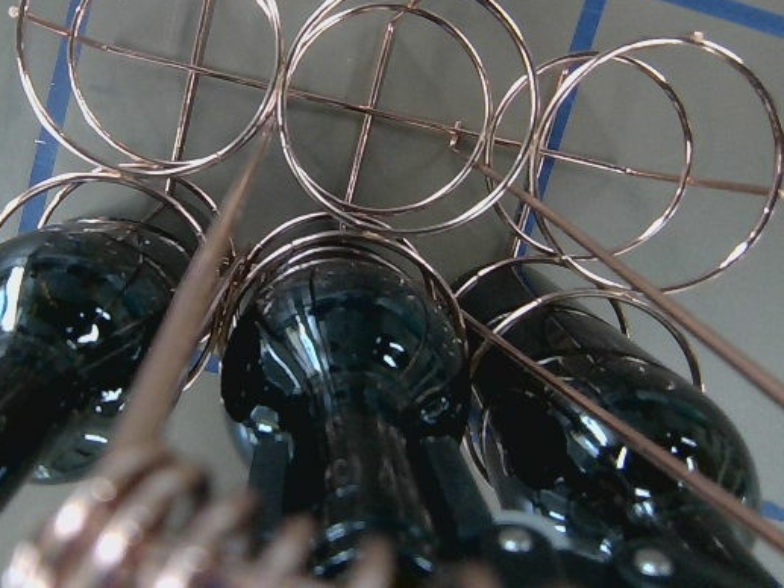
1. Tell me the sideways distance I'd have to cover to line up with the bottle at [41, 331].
left: 3.0 inches
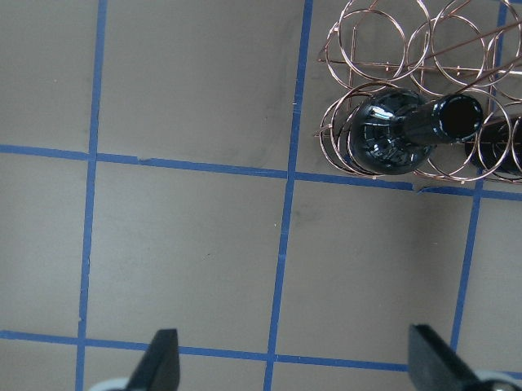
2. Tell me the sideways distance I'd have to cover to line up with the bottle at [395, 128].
right: 3.4 inches
